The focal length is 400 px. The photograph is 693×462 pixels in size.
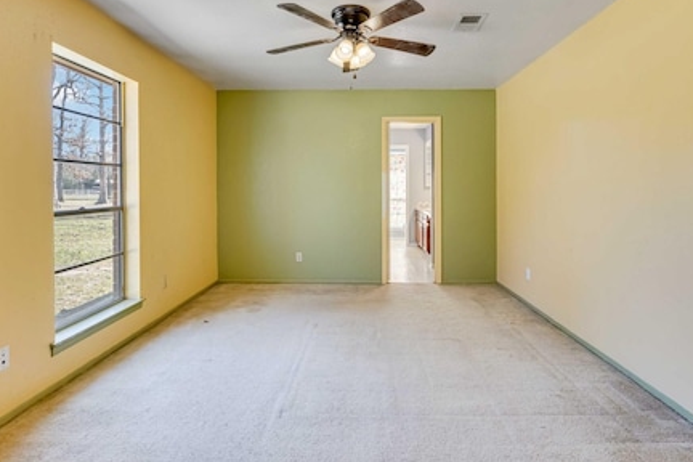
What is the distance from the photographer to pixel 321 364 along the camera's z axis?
285 centimetres

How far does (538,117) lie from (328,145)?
2.44 metres

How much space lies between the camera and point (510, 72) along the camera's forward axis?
162 inches

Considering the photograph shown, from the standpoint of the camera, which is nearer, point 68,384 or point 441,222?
point 68,384

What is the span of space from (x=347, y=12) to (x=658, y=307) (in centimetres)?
254

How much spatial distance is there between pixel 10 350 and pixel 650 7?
3993mm

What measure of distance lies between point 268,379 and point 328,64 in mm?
2878

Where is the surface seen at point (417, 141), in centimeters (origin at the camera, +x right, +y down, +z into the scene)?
(162, -203, 872)

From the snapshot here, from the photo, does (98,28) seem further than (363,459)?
Yes

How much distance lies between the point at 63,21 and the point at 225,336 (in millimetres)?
2485

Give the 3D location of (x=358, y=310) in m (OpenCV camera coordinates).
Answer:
(0.13, 0.77, 4.07)

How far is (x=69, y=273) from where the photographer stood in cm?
278

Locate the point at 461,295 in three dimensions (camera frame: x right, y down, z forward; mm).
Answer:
(1298, 702, 4529)

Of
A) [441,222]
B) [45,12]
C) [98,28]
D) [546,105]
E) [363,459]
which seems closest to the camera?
[363,459]

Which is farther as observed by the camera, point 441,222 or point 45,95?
point 441,222

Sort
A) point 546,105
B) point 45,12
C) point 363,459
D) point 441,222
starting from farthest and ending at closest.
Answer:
point 441,222
point 546,105
point 45,12
point 363,459

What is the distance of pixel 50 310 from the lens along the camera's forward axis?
2466mm

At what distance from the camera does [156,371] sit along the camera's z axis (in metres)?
2.78

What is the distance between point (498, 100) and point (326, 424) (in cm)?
420

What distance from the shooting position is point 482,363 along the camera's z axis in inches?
112

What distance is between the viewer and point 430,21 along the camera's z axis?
109 inches

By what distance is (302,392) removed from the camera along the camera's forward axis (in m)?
2.48

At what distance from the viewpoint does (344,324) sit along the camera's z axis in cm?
365
